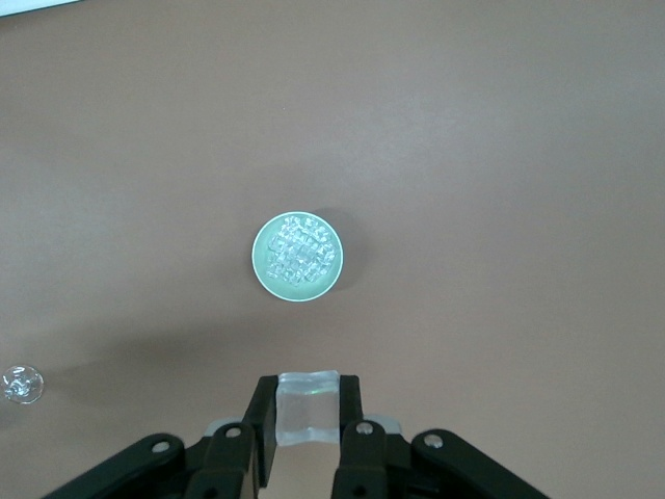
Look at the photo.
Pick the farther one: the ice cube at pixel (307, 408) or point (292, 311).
Point (292, 311)

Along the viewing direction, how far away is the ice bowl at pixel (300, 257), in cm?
~62.1 cm

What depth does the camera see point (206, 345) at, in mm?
~670 mm

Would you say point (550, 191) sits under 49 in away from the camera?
Yes

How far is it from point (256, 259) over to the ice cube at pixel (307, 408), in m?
~0.466 m

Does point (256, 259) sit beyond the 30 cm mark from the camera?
Yes

